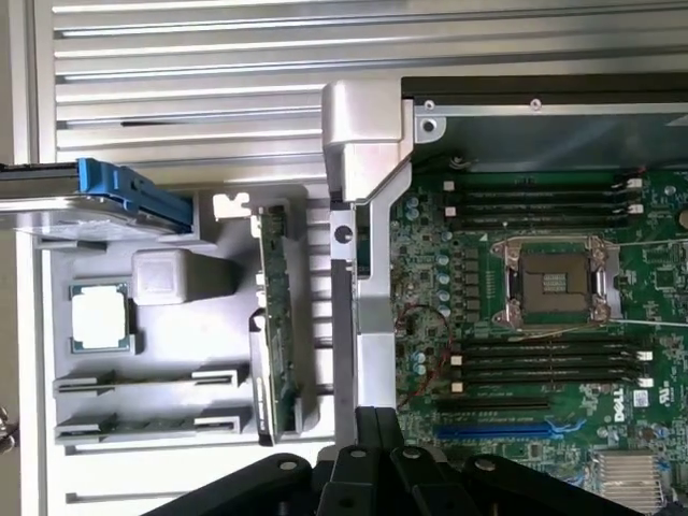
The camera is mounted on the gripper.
The estimated depth of the ram at pixel (154, 381) from the camera is 13.4 inches.
Seen from the camera, of the spot at pixel (513, 454) and the spot at pixel (119, 231) the further one is the spot at pixel (513, 454).
In this image, the depth of the spot at pixel (473, 278) is roughly 13.4 inches.
The distance from the ram at pixel (154, 381) to the spot at pixel (473, 278) is 10.6 inches.
